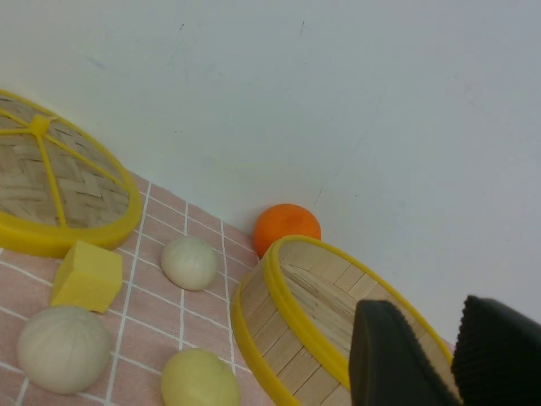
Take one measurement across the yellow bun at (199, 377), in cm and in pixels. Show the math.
Actual size ~ 5.0 cm
Edge pixels: (161, 377), (235, 377)
Size in pixels = 235 - 161 = 74 px
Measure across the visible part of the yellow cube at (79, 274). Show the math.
Actual size ~ 4.9 cm
Edge pixels: (56, 271), (122, 282)
Size in pixels = sqrt((122 - 56)**2 + (282 - 271)**2) = 67 px
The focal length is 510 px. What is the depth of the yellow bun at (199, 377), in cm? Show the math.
Depth = focal length * actual size / size in pixels = 510 * 5.0 / 74 = 34.5 cm
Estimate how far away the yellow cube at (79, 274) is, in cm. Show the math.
Depth = focal length * actual size / size in pixels = 510 * 4.9 / 67 = 37.3 cm
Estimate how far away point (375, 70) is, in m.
0.545
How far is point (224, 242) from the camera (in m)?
0.582
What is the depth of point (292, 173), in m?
0.595
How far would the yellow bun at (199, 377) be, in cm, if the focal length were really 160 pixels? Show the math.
Depth = focal length * actual size / size in pixels = 160 * 5.0 / 74 = 10.8 cm
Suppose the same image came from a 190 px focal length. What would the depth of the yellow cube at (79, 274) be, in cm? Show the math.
Depth = focal length * actual size / size in pixels = 190 * 4.9 / 67 = 13.9 cm
